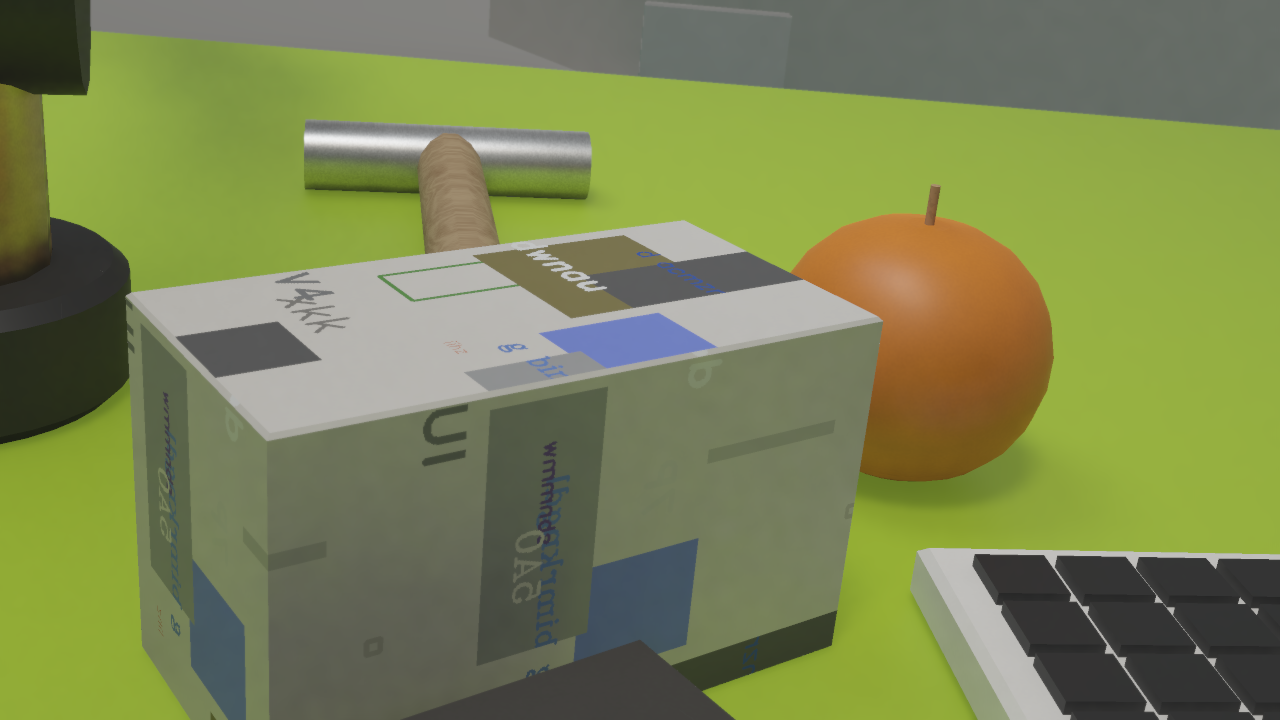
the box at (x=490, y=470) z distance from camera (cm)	25
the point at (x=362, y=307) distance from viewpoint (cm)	28
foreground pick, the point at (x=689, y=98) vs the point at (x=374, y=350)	point at (x=374, y=350)
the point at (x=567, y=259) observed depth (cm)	31
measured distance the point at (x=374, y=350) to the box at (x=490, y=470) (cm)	3
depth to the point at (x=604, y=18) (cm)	499
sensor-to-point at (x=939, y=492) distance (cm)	40
